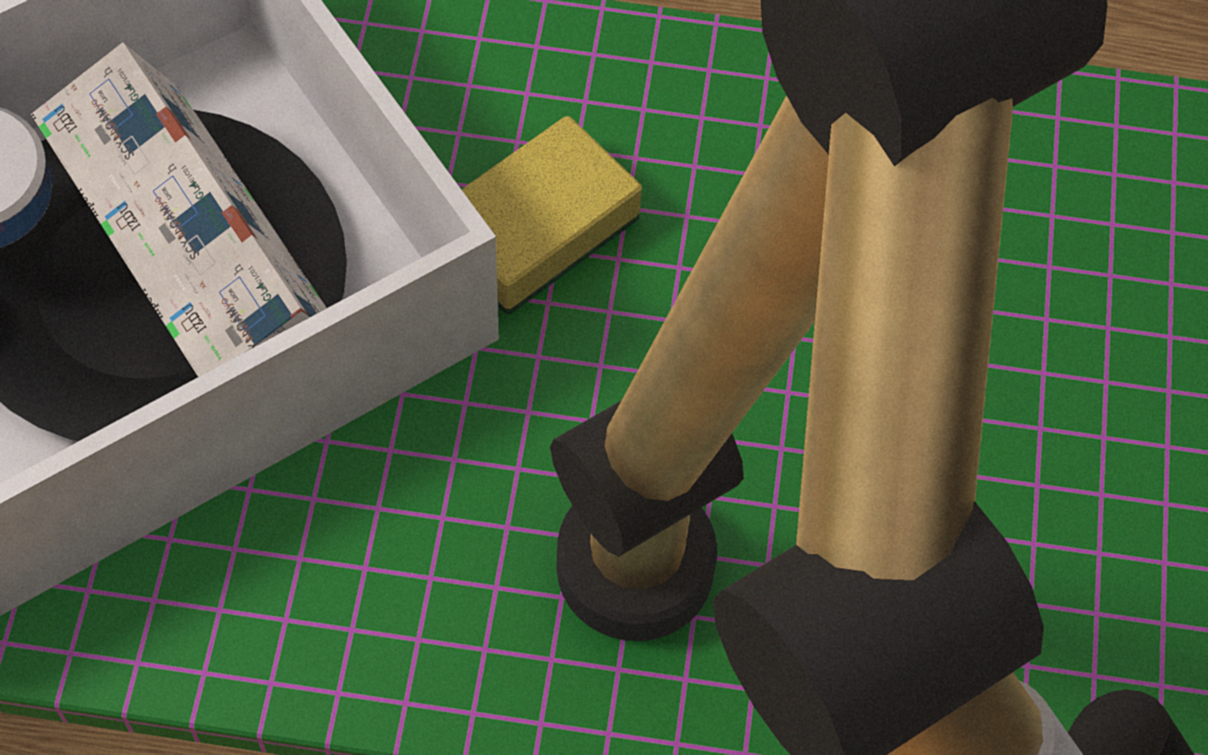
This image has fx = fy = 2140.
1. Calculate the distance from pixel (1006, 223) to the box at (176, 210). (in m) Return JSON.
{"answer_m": 0.52}
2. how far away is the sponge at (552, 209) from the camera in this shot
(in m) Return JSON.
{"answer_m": 1.32}
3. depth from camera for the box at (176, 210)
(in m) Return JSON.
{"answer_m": 1.23}
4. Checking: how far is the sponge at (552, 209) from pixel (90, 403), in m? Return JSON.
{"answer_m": 0.30}
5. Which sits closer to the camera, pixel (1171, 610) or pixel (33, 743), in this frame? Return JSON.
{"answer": "pixel (1171, 610)"}
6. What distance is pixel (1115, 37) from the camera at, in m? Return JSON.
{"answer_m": 2.57}
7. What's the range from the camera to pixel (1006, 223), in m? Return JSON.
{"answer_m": 1.37}
